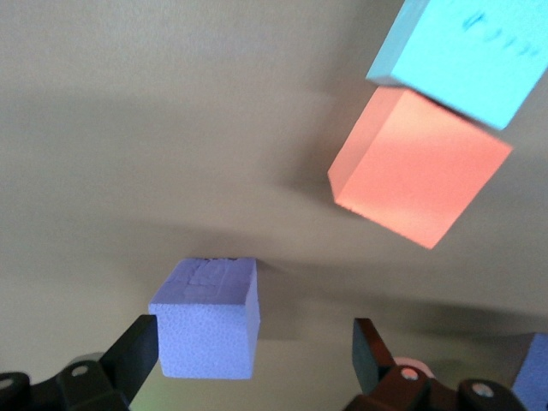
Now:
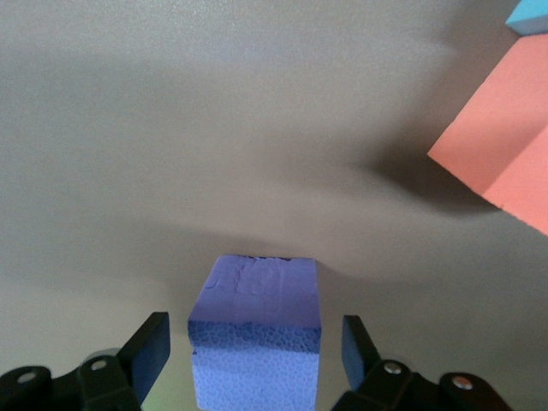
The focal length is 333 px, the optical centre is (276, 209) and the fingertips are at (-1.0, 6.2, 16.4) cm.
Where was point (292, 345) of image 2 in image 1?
[225, 318]
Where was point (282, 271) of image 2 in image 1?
[227, 267]
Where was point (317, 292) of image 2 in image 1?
[250, 281]
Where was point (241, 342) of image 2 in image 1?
[189, 318]
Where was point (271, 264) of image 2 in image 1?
[220, 263]
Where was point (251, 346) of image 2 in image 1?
[196, 321]
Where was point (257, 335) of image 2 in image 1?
[199, 312]
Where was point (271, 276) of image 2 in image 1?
[217, 272]
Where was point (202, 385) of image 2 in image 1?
[164, 355]
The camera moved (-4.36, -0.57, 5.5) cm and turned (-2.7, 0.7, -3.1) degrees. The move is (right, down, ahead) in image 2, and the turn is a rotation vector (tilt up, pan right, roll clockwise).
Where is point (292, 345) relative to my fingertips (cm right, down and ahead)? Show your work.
In image 1: (225, 318)
Lens distortion: small
With the camera's turn undone = (225, 318) rotated by (2.7, -0.7, 3.1) degrees = (216, 298)
Parallax in x = 216 - 292 = -76 px
Pixels from centre = 216 - 276 = -60 px
Depth = (focal length * move right - pixels from centre * move ahead) / parallax = (333 * (-4.36) - (-60) * 5.5) / (-76) = (-1451.88 - (-330)) / (-76) = -1121.88 / (-76) = 14.8 cm
Right of the camera = (x - centre x) * depth / focal length = (292 - 276) * 14.8 / 333 = 0.7 cm
Down from the camera = (y - centre y) * depth / focal length = (345 - 209) * 14.8 / 333 = 6.0 cm
From the fingertips = (right, down, depth) - fingertips = (0.7, 6.0, 14.8) - (-1.0, 6.2, 16.4) = (1.7, -0.2, -1.6) cm
Between the fingers? yes
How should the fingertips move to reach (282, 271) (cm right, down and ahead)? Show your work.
In image 1: (227, 267)
Lens distortion: small
With the camera's turn undone = (227, 267) rotated by (2.7, -0.7, 3.1) degrees = (221, 248)
Parallax in x = 221 - 282 = -61 px
Pixels from centre = 221 - 276 = -55 px
Depth = (focal length * move right - pixels from centre * move ahead) / parallax = (333 * (-4.36) - (-55) * 5.5) / (-61) = (-1451.88 - (-302.5)) / (-61) = -1149.38 / (-61) = 18.8 cm
Right of the camera = (x - centre x) * depth / focal length = (282 - 276) * 18.8 / 333 = 0.3 cm
Down from the camera = (y - centre y) * depth / focal length = (271 - 209) * 18.8 / 333 = 3.5 cm
From the fingertips = (right, down, depth) - fingertips = (0.3, 3.5, 18.8) - (-1.0, 6.2, 16.4) = (1.3, -2.7, 2.4) cm
Between the fingers? no
